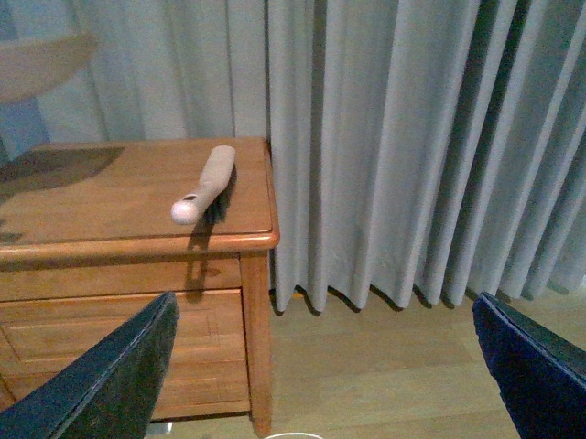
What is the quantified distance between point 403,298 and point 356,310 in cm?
14.1

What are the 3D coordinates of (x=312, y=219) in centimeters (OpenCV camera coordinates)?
(5.1, -1.0, 93.4)

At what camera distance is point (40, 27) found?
67.9 cm

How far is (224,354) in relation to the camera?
0.602 metres

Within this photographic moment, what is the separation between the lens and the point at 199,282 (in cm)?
51.3

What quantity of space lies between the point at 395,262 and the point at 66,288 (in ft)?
2.670

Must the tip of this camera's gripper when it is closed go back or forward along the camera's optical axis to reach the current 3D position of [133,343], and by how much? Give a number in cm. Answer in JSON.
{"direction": "back", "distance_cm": 2.3}

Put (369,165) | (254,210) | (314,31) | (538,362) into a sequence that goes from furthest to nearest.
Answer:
(369,165), (314,31), (254,210), (538,362)

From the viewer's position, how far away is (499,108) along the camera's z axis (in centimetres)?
78.4

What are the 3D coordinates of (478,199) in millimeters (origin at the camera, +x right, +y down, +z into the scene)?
(461, -59, 899)

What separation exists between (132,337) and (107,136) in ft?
2.779

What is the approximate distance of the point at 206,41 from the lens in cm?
73.3

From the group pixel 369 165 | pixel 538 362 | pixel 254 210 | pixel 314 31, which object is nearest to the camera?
pixel 538 362

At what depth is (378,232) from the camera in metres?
0.975

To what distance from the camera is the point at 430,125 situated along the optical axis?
2.669 ft

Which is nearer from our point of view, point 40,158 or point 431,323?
point 40,158

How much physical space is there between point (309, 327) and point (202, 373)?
45.9 centimetres

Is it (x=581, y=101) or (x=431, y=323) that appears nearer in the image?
(x=581, y=101)

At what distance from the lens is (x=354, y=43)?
0.734 metres

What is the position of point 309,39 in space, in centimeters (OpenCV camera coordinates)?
(3.2, -36.2, 71.3)

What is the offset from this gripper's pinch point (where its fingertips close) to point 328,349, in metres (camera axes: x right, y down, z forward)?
(0.087, 0.314, 0.868)

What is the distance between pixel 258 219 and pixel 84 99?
530 mm

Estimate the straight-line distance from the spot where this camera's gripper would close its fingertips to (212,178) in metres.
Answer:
0.368

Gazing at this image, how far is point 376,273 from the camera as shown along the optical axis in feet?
3.512

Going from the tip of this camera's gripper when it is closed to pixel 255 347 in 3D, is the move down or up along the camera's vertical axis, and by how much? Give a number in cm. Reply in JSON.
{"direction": "down", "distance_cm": 17.9}

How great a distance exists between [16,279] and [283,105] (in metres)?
0.539

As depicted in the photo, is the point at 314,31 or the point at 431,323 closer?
the point at 314,31
